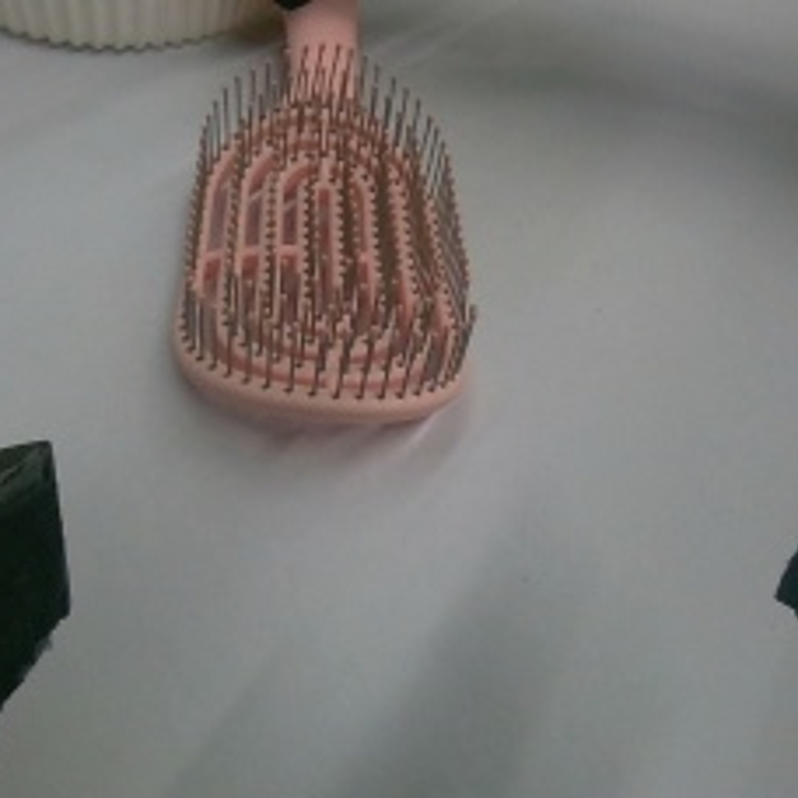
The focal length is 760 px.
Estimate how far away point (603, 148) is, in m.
0.286
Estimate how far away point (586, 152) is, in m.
0.281
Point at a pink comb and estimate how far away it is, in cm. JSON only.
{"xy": [323, 309], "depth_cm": 18.2}
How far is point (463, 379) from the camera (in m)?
0.195
